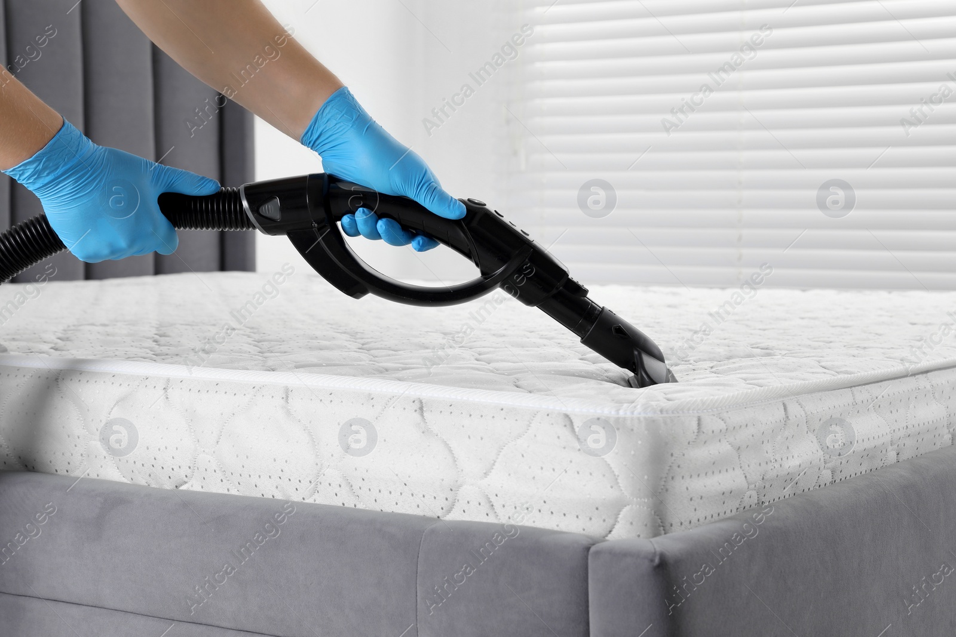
Input: What's the distance between the vacuum cleaner handle located at (466, 239) and the blue latex glove located at (376, 169)?
Output: Around 137mm, point to point.
Input: What's the depth to the blue latex glove located at (376, 169)?
Output: About 1068mm from the camera.
Input: How far away does the vacuum cleaner handle located at (466, 239) sit from the point where this was shot?
Output: It's about 973mm away.
Input: how far apart point (713, 488) and point (443, 419)
Output: About 180mm apart.
Input: Let me know the depth of point (848, 412).
Output: 912mm, roughly.
Input: How far is point (361, 434) from me, looking through this camera?
Output: It's 879mm away.
Input: Where along the depth axis is point (713, 488), counting from the camera?
Output: Roughly 822mm from the viewpoint.
Input: Are the camera and point (443, 419) separated by more than 580mm? True or false?
Output: True.
